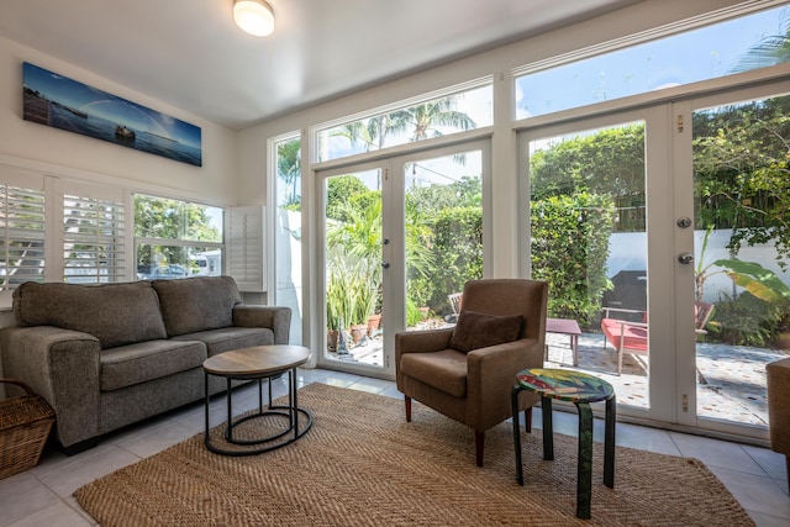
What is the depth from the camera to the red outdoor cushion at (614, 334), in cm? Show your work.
Edge pixels: (603, 332), (647, 336)
Real size across the view ~ 28.9 cm
Size in pixels = sqrt((647 - 603)**2 + (336 - 332)**2) = 44 px
Focal length ~ 340 px
Depth = focal length * real size / size in pixels = 340 * 28.9 / 44 = 223.3 cm
